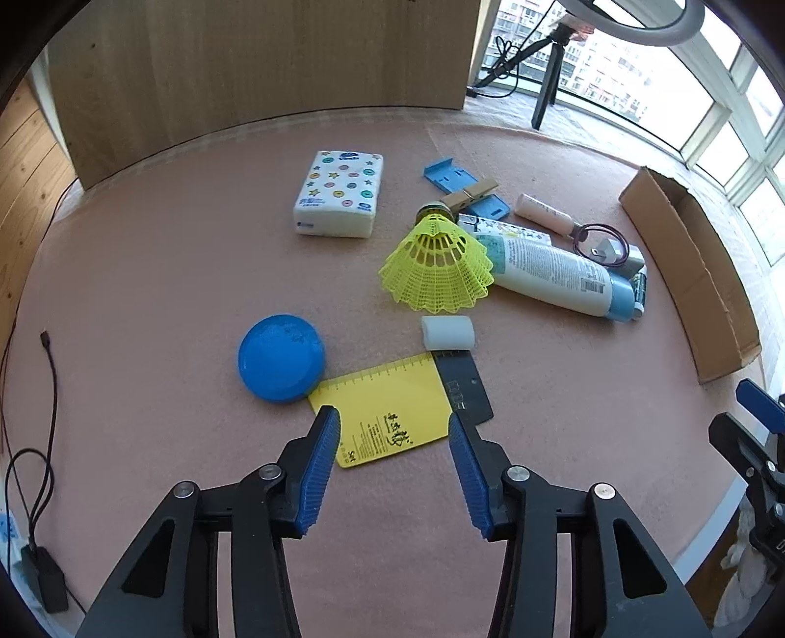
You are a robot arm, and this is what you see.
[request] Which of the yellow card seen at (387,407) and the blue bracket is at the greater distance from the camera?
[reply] The blue bracket.
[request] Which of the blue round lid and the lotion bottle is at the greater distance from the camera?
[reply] The lotion bottle.
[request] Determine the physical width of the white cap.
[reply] 0.02 m.
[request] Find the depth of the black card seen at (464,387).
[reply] 0.17 m.
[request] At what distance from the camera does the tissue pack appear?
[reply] 0.18 m.
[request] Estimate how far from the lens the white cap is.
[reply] 0.17 m.
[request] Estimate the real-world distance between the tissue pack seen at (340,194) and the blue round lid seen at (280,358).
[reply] 0.11 m.
